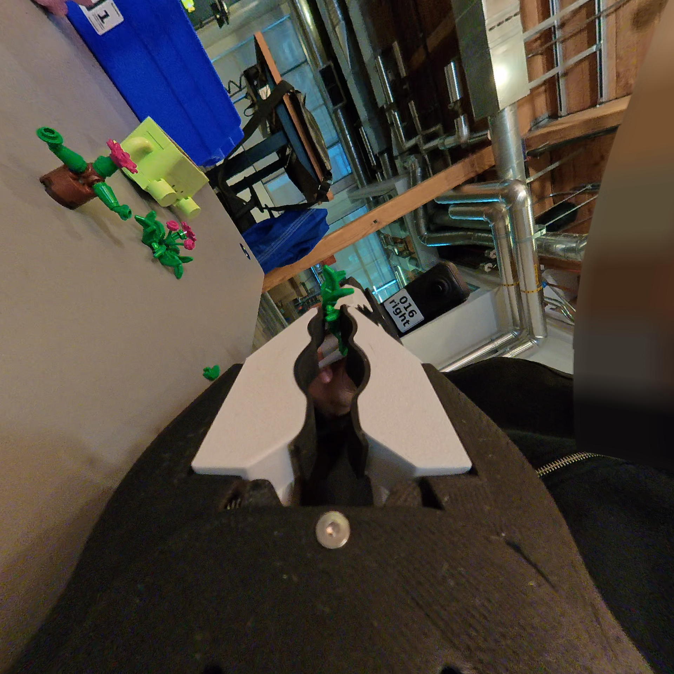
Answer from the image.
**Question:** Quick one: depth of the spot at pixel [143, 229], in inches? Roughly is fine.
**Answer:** 7 in.

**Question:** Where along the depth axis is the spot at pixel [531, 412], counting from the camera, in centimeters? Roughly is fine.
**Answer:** 32 cm.

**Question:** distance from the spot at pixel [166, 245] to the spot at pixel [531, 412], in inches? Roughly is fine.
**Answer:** 15 in.

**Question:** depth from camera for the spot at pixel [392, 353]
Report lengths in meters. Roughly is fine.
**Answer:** 0.10 m.

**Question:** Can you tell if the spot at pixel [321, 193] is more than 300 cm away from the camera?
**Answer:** Nope.

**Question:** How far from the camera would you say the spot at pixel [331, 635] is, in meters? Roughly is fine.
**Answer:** 0.04 m.

